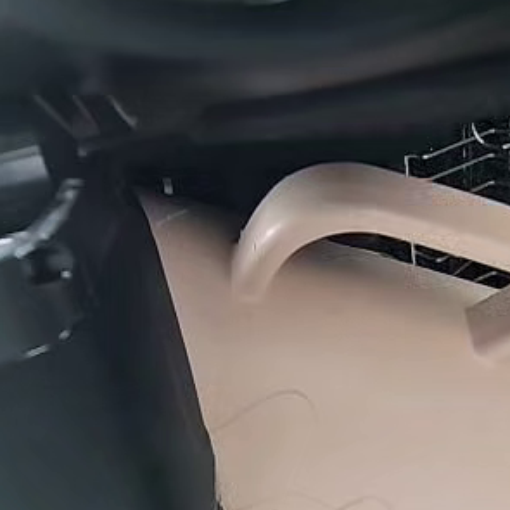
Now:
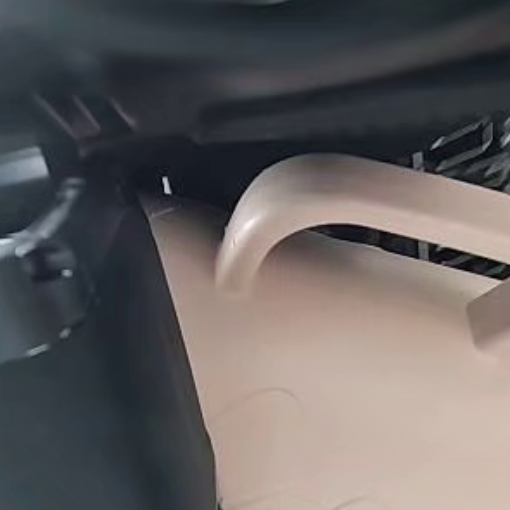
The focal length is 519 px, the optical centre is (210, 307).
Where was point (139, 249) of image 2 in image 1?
on the gripper
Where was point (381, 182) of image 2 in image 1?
moved
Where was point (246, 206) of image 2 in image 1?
moved
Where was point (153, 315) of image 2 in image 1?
on the gripper
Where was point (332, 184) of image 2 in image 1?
moved
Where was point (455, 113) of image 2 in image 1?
on the gripper
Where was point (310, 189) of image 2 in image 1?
moved
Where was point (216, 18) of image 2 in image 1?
on the gripper
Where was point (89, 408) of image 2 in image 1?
on the gripper
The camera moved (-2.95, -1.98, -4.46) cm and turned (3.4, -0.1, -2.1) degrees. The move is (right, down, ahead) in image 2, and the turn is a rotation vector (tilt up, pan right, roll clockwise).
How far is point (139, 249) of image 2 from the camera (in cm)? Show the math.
Same point in image 1: it moves with the camera, so can't triangulate
Depth ≈ 6.2 cm
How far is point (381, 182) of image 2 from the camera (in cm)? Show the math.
Same point in image 1: it moved, so can't triangulate
Depth ≈ 8.4 cm
